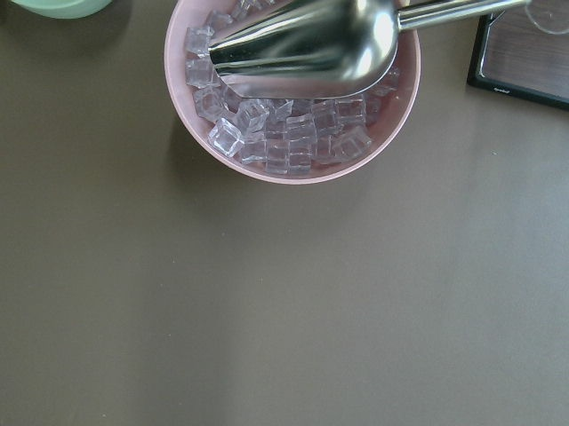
Q: Is the spot at (310, 197) more than 18 cm from where the picture was taken?
A: Yep.
Q: Under 10 cm from the camera, the metal scoop near (302, 40)?
A: Nope.
Q: Using depth, how far is the spot at (328, 403) from the metal scoop near (302, 40)?
A: 32.3 cm.
Q: How far is the spot at (500, 294) from where the picture was taken?
A: 40.3 cm.
Q: Is the separation between the spot at (224, 111) and the camera under 86 cm?
A: Yep.
Q: The spot at (100, 22) is how far from the camera?
A: 40.9 cm.
